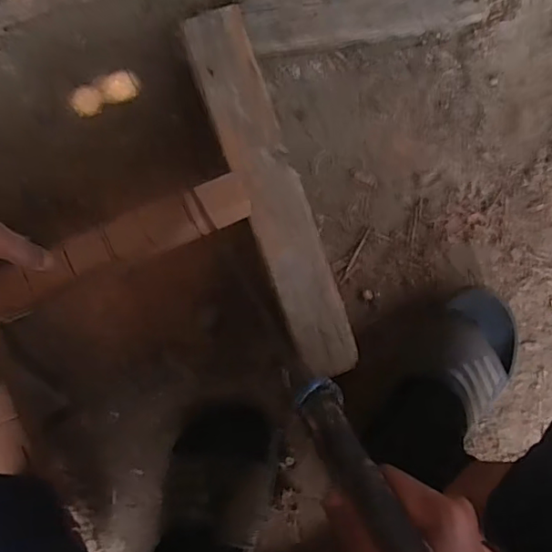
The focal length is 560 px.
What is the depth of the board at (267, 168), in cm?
50.1
